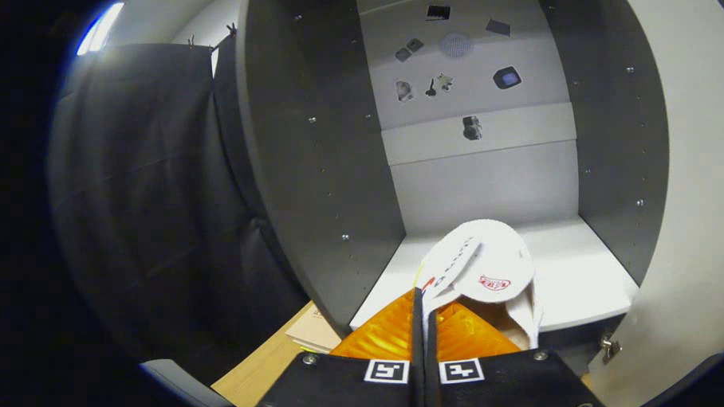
Q: What distance separates the spot at (355,209) from the camera? Report lengths in cm. Leave out the unit.
A: 35.2
Q: Does the spot at (498,351) or the spot at (604,260) sit farther from the camera?
A: spot at (604,260)
Q: How far does the spot at (393,232) lie from the point of view of this shot? Report lengths in cm. Leave out the unit.
A: 44.9
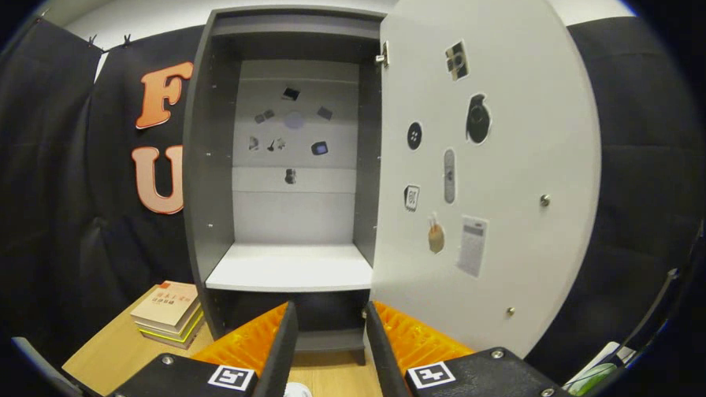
Q: What distance separates the spot at (268,80) from the camera? Report lengths in cm. Leave out the unit.
A: 63.5
Q: Does the spot at (437,191) or the spot at (386,112) sit farther from the camera?
A: spot at (386,112)
Q: How far does the spot at (308,107) lie from the point of view of this shot? Report lengths in cm. Leave out the unit.
A: 67.6
